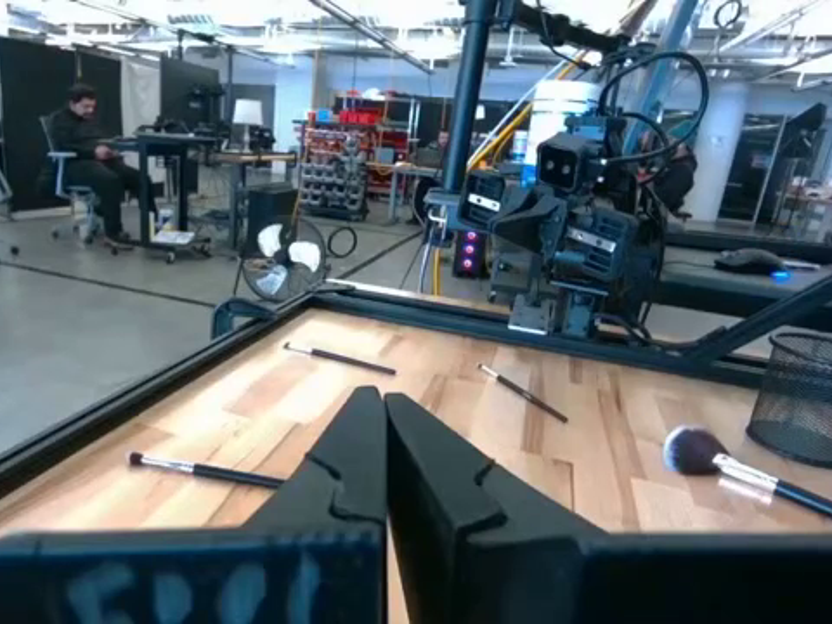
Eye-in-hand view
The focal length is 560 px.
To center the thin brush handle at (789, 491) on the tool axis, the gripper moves 27.7 cm right and 17.0 cm down.
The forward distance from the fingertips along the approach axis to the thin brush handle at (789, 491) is 19.9 cm.
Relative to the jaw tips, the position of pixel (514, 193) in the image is higher.
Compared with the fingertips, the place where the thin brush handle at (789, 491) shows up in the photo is lower.
